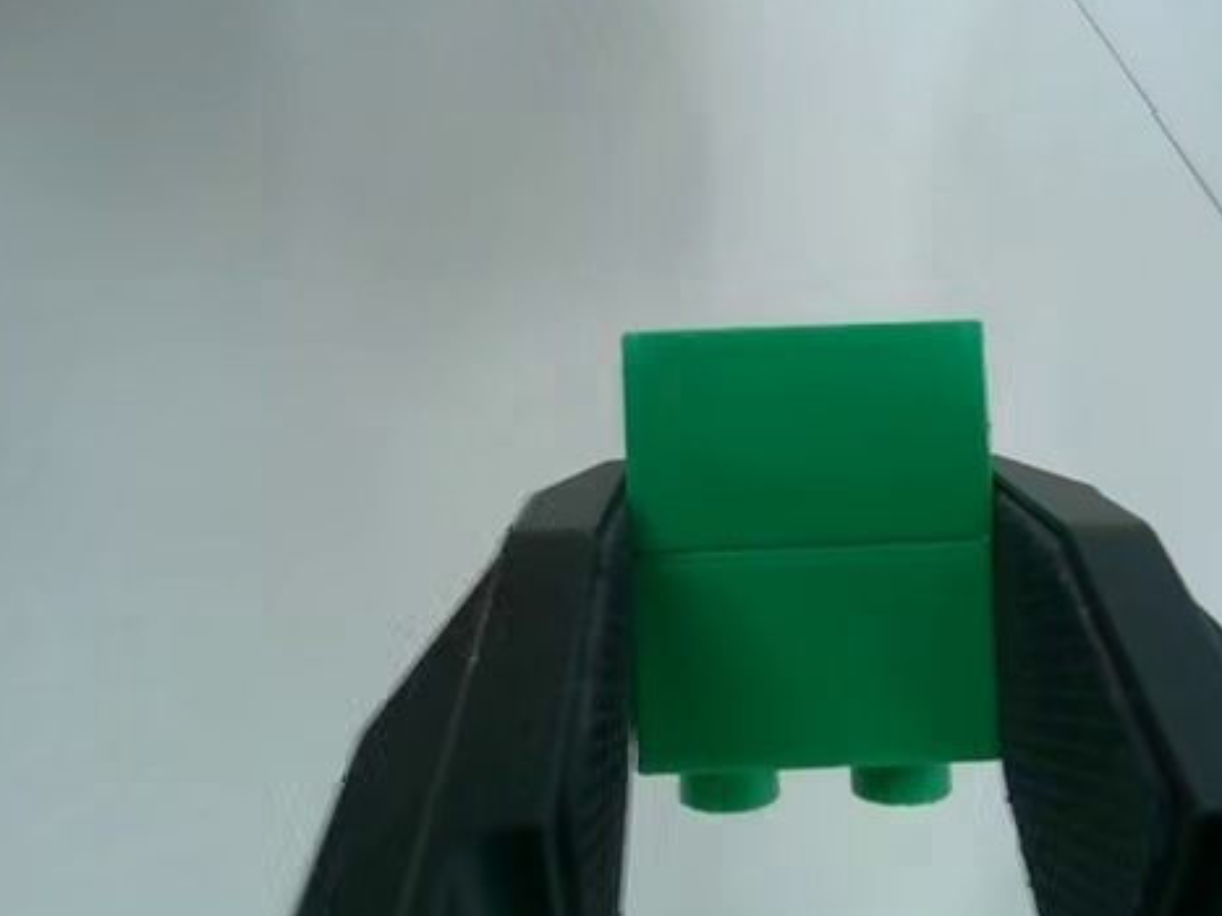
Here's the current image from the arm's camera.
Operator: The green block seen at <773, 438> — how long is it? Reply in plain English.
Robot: My estimate is 3.0 cm.
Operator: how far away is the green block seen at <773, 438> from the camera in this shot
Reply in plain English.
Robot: Around 8.6 cm.
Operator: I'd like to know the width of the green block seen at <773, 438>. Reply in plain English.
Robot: Around 1.8 cm, I'd say.
